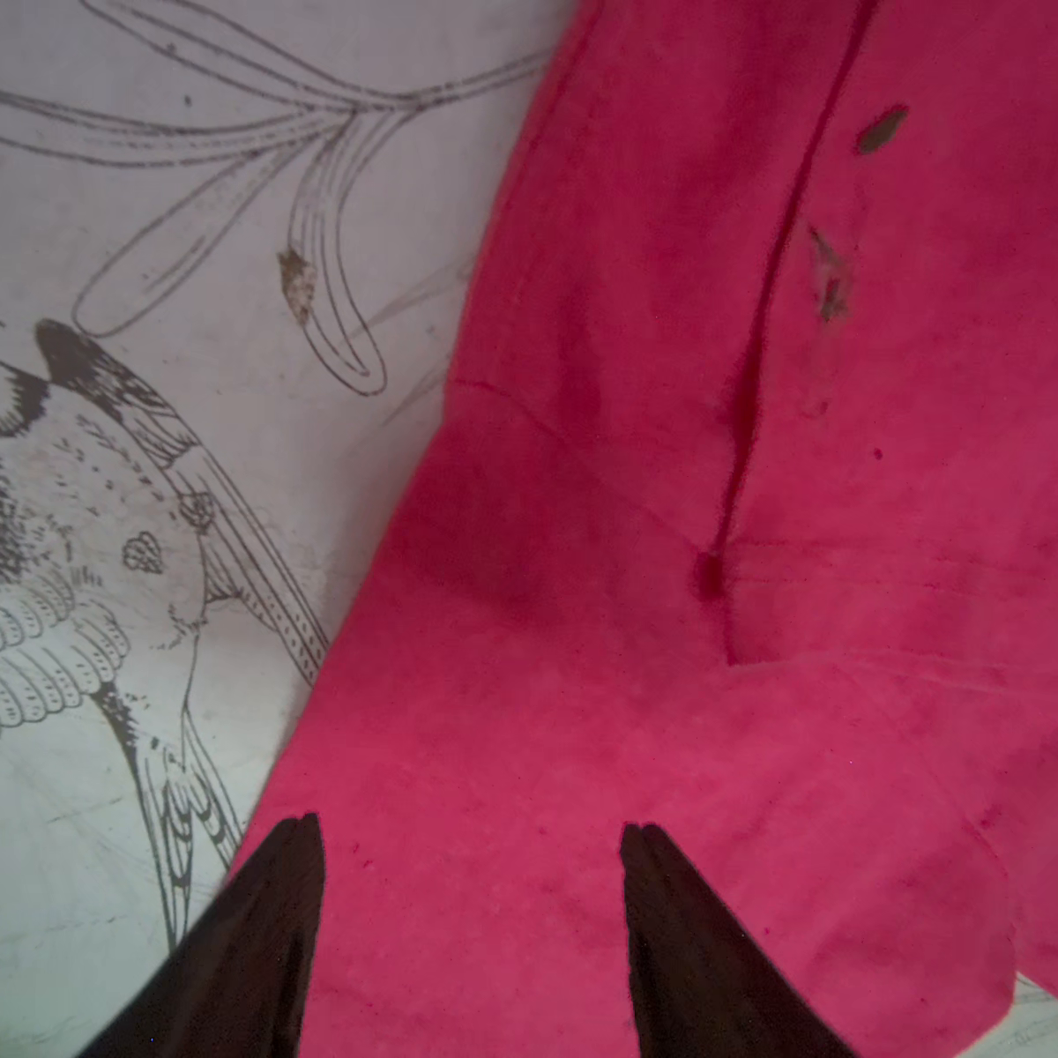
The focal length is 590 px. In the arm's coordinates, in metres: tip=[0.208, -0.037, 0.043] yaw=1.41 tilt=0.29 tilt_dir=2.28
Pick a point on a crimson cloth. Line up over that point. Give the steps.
Crimson cloth: at (862, 567)
Going straight down, the gripper lands at: (447, 727)
Offset right in the picture ≈ 0.087 m
Offset up in the picture ≈ 0.032 m
Picture right, in the arm's axes = (cos(yaw), sin(yaw)) = (cos(1.41), sin(1.41)) = (0.160, 0.987)
Picture up, in the arm's axes = (-sin(yaw), cos(yaw)) = (-0.987, 0.160)
Move = offset right × picture right + offset up × picture up = 0.087 × (0.160, 0.987) + 0.032 × (-0.987, 0.160) = (-0.018, 0.091) m
Goal = tip + move = (0.208, -0.037) + (-0.018, 0.091) = (0.190, 0.054) m
Distance to move = √((-0.018)² + 0.091²) = 0.093 m
Lined up to begin with (within 0.02 m)? 0.093 ≥ 0.02, so no
